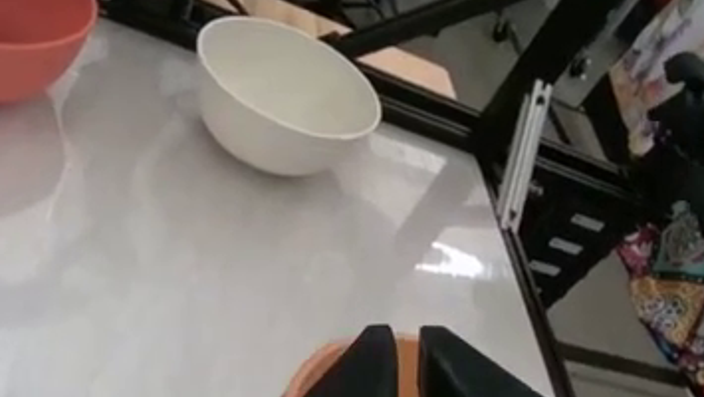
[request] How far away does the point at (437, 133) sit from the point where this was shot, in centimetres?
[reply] ~69.5cm
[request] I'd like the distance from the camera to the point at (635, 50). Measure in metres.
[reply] ~3.402m
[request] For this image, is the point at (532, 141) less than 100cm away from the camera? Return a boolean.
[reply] True
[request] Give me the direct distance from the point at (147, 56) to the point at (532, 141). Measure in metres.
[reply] ~0.375m
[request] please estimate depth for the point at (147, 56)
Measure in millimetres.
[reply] ~565mm
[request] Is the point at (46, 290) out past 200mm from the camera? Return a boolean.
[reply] True
